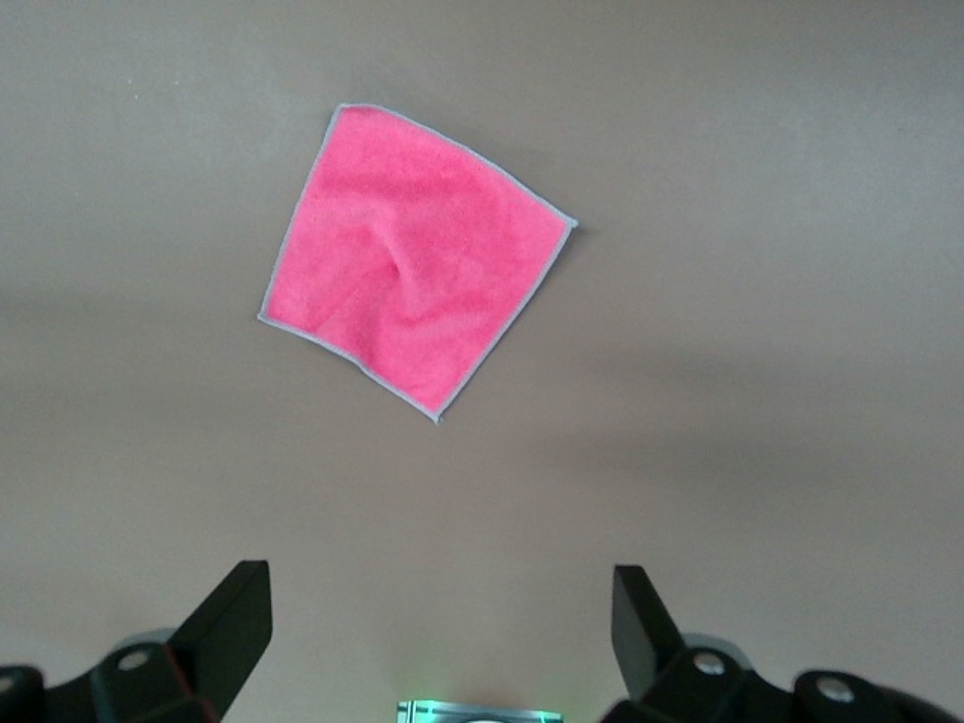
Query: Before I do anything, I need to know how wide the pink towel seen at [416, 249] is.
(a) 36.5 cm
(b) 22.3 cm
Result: b
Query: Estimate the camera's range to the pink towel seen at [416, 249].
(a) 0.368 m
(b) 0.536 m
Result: b
